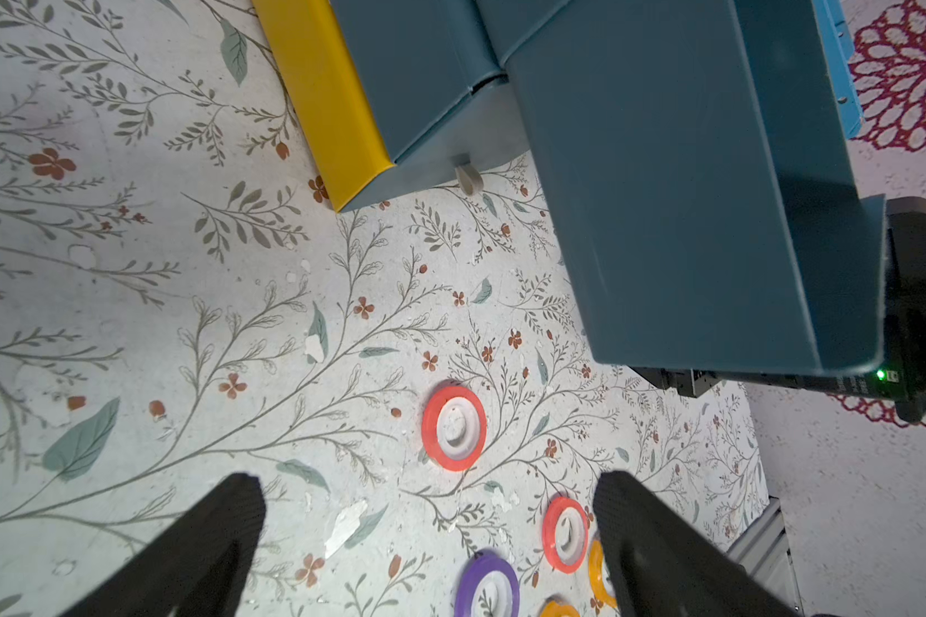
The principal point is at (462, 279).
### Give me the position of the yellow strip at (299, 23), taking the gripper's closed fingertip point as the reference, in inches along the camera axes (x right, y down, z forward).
(-2.9, -7.1, 4.1)

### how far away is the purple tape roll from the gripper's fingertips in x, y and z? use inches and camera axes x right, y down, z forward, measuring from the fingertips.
(1.4, 5.6, 6.8)

